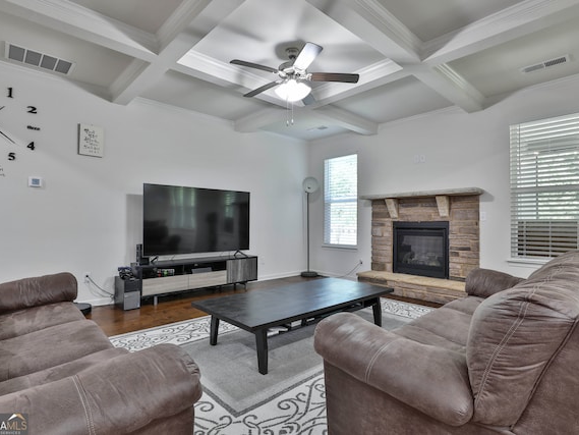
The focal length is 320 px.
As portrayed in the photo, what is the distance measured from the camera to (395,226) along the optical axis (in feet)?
17.1

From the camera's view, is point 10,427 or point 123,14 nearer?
point 10,427

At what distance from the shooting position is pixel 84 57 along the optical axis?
3.31 m

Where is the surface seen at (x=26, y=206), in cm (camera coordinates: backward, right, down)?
(-359, -294, -13)

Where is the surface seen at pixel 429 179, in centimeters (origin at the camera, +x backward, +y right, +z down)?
(-491, 215, -58)

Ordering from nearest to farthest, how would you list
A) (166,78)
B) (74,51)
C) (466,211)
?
(74,51) < (166,78) < (466,211)

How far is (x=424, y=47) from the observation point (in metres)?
2.99

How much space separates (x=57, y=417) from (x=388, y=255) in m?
4.95

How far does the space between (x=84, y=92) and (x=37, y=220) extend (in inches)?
64.5

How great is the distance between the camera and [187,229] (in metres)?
4.55

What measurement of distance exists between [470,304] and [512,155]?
8.89ft

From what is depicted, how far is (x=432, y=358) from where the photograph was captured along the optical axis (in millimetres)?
1153

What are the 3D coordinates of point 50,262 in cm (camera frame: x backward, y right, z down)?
(-373, -278, 52)

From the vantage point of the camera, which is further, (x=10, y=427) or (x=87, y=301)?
(x=87, y=301)

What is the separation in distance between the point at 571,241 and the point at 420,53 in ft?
9.16

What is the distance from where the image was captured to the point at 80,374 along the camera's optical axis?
936mm

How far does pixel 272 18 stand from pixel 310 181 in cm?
372

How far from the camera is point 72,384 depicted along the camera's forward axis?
0.89 meters

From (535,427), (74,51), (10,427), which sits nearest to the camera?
(10,427)

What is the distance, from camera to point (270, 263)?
19.4 feet

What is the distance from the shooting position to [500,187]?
13.8ft

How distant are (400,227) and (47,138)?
492 centimetres
